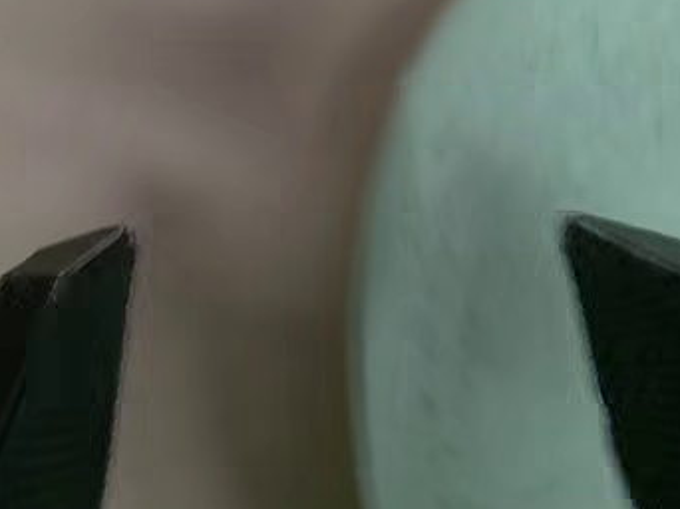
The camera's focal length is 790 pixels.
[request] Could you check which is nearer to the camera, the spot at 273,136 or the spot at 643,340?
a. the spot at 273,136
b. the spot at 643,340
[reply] b
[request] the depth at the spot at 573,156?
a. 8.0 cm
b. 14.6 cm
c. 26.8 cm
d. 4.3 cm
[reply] b
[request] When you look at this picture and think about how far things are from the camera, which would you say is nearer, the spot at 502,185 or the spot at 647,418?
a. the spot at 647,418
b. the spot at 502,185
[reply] a
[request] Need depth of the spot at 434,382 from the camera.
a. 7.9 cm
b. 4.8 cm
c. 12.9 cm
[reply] c
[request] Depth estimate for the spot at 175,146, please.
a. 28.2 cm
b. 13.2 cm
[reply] b
